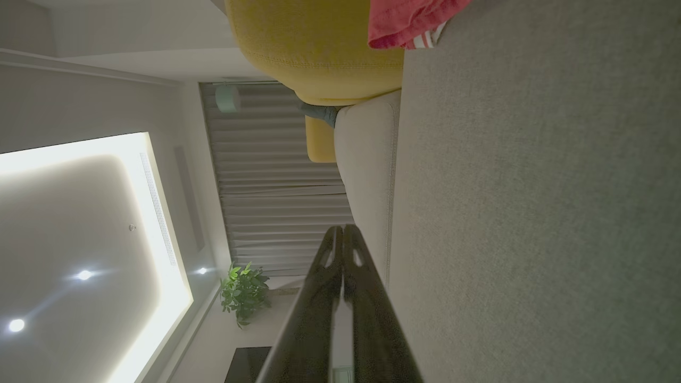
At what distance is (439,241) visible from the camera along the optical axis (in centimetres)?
24.4

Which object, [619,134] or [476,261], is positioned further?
[476,261]

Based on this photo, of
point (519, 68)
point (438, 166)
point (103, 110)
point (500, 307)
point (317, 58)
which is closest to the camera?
point (519, 68)

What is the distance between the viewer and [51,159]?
1747 millimetres

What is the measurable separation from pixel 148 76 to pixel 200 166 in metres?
1.34

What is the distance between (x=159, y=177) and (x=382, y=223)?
327.1cm

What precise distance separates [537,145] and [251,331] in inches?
148.28

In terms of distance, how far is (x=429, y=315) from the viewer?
0.904 feet

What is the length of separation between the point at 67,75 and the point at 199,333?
2984mm

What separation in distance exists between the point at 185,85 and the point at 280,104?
4.082 ft

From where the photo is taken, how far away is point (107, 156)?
2.23 m

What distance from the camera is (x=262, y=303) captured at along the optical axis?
144.06 inches

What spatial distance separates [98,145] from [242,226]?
2224 millimetres

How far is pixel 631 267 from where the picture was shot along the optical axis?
98 mm

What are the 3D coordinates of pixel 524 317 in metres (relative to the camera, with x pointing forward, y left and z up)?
(0.150, -0.107, -0.061)

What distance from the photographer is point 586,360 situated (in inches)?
4.59

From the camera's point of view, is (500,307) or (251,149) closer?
(500,307)

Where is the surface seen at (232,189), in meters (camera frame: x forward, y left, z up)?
(3.977, 1.645, 0.352)

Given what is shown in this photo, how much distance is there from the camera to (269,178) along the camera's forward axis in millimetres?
3954

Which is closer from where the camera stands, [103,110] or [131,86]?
[103,110]

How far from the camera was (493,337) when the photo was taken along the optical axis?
6.96 inches

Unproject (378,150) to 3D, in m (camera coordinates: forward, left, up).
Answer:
(0.670, -0.095, 0.158)

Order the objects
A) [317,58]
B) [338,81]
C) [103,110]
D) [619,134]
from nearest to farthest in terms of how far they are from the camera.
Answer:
[619,134]
[317,58]
[338,81]
[103,110]
